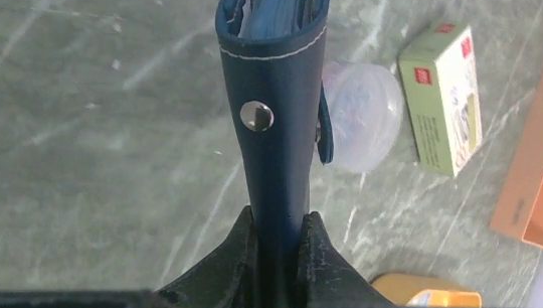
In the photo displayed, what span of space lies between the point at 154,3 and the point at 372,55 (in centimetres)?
16.1

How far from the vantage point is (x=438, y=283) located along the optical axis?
0.40m

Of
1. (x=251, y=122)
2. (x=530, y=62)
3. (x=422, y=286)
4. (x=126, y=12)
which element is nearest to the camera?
(x=251, y=122)

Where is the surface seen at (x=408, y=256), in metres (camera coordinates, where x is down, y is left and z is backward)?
(0.099, -0.133, -0.408)

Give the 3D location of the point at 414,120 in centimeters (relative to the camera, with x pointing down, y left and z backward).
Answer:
(-2.7, -11.6, -34.4)

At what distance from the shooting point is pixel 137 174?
8.49 inches

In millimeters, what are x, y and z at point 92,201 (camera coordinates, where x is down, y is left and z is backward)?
(22, 82, -205)

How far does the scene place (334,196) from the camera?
315 mm

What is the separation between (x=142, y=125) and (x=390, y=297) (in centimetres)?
24.8

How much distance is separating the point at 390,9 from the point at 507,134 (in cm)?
28.0

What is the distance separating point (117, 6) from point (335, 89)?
10.6 cm

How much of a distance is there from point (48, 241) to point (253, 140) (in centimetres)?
14.8

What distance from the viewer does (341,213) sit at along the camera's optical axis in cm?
32.5

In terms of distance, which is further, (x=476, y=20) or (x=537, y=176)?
(x=537, y=176)

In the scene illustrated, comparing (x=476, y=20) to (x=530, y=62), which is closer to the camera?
(x=476, y=20)

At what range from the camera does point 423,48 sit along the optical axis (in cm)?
31.1

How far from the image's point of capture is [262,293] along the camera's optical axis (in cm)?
7.7

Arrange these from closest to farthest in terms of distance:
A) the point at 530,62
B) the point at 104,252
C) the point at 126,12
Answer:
1. the point at 126,12
2. the point at 104,252
3. the point at 530,62

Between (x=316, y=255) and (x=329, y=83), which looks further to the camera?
(x=329, y=83)

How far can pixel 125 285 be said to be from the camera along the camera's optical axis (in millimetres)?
226

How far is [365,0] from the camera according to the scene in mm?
285

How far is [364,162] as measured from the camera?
0.24 meters

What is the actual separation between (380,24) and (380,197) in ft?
0.45
